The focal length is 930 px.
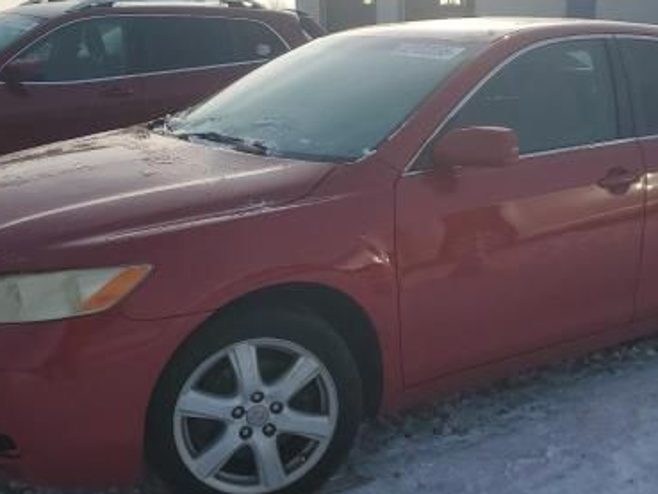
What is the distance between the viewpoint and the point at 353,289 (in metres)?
3.09

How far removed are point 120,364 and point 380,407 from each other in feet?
3.31

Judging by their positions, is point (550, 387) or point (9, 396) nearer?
point (9, 396)

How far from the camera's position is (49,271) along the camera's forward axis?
2.74 m

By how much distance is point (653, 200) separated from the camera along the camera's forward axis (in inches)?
153

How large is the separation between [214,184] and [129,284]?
21.9 inches

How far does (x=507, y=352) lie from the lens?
3551 mm

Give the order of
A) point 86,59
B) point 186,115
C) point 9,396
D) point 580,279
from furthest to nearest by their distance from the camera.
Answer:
point 86,59, point 186,115, point 580,279, point 9,396

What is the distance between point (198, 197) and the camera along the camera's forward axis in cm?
304

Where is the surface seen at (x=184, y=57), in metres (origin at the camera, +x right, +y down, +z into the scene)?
(-1.12, -1.47, 7.31)

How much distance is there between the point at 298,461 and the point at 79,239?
102 cm

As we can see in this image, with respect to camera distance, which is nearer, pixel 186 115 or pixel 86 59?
pixel 186 115

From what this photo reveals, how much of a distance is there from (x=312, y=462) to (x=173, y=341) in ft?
2.23

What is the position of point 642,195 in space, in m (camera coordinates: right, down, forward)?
(1.32, -0.22, 3.84)

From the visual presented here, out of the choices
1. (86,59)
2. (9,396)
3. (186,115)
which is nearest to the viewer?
(9,396)

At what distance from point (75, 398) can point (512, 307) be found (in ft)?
5.38

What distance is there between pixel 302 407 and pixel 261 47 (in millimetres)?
4936

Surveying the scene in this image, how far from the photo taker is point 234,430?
2.97 m

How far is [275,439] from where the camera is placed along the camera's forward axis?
3.03 meters

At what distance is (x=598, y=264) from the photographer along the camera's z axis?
3733mm

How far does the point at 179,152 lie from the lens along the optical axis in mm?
3667

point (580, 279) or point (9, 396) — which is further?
point (580, 279)

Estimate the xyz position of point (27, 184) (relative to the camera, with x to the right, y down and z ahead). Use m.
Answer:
(-1.06, -0.22, 3.34)
